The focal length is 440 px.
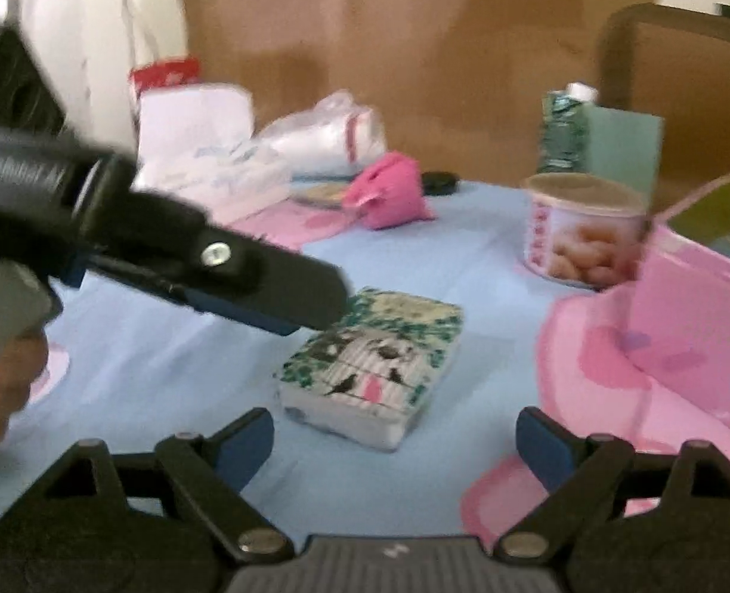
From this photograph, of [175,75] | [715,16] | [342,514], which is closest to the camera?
[342,514]

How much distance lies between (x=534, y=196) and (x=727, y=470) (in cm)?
22.3

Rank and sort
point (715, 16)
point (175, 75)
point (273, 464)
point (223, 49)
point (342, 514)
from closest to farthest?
1. point (342, 514)
2. point (273, 464)
3. point (715, 16)
4. point (175, 75)
5. point (223, 49)

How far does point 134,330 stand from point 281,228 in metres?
0.17

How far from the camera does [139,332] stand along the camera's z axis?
0.25 metres

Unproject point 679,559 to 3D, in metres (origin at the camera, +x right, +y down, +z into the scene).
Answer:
(0.044, 0.037, 0.042)

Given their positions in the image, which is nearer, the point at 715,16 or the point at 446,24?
the point at 715,16

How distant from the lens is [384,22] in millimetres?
506

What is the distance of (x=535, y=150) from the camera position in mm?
486

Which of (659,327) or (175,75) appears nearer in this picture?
(659,327)

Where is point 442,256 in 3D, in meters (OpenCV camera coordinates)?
(0.054, -0.028, 0.303)

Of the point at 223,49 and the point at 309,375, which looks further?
the point at 223,49

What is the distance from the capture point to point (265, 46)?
2.022 ft

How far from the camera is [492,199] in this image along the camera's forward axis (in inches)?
16.57

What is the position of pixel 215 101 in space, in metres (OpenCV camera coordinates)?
(-0.148, -0.189, 0.387)

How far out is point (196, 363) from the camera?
21.8 cm

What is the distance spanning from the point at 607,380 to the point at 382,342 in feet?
0.34

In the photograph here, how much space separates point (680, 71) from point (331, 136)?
0.40 m

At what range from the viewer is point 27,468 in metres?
0.16

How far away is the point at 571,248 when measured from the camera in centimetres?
24.7

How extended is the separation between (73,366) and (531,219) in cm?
30.0

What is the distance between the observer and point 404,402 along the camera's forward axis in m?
0.15
